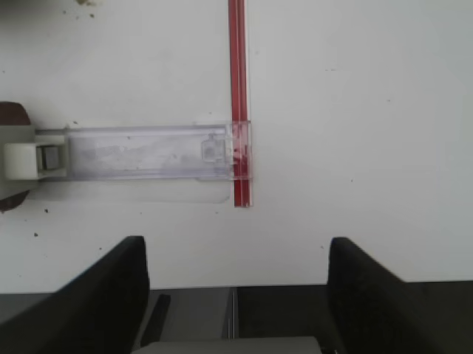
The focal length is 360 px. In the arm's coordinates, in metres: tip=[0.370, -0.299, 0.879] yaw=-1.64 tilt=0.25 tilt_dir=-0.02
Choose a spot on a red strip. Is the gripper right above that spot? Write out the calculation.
Red strip: pixel (239, 169)
Going straight down, the gripper lands at: (239, 191)
Error right in the image ≈ 0.000 m
Error up in the image ≈ 0.015 m
Image right, in the arm's axes = (cos(yaw), sin(yaw)) = (cos(-1.64), sin(-1.64)) = (-0.069, -0.998)
Image up, in the arm's axes = (-sin(yaw), cos(yaw)) = (0.998, -0.069)
Move = error right × image right + error up × image up = 0.000 × (-0.069, -0.998) + 0.015 × (0.998, -0.069) = (0.015, -0.001) m
Target = tip + move = (0.370, -0.299) + (0.015, -0.001) = (0.385, -0.300) m
Length of the move = √(0.015² + (-0.001)²) = 0.015 m
Lined up (within 0.02 m)? 0.015 < 0.02, so yes
